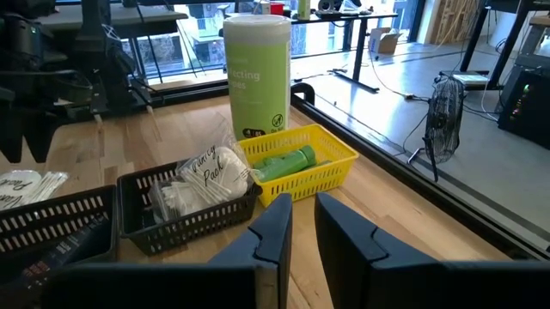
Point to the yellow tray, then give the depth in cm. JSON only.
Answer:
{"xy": [317, 181], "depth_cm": 38.3}

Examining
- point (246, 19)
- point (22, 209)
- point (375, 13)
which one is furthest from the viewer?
point (375, 13)

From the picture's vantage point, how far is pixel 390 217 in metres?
0.367

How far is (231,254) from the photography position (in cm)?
6.1

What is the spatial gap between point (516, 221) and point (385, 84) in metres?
2.150

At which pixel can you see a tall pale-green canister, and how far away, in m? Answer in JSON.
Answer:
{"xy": [256, 72], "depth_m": 0.422}

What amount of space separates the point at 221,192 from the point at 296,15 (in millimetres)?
2511

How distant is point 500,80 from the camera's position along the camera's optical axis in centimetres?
311.0

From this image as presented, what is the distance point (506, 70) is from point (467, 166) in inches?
77.80

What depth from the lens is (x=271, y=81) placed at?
43.5 centimetres

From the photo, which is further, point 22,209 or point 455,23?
point 455,23

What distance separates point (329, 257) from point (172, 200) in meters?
0.303

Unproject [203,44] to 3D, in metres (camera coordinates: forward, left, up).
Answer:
(3.349, 0.926, 1.335)

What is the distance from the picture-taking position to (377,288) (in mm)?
55

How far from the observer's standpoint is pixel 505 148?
218.5 centimetres

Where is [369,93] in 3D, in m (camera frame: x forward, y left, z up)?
(3.123, -0.994, 0.694)

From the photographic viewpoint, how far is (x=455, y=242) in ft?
1.094

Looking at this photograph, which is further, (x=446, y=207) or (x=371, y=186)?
(x=371, y=186)

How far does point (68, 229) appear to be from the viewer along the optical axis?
0.330 m
